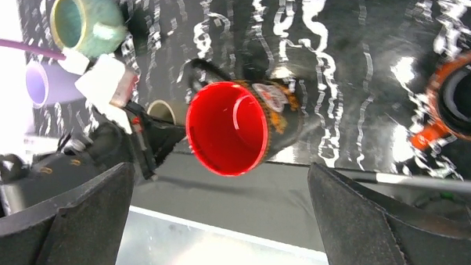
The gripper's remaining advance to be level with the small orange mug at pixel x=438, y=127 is 10 cm.
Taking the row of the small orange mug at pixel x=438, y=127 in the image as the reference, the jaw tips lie below it.
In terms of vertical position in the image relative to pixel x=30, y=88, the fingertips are further down.
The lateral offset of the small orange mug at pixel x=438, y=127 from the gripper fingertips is 20 cm to the right.
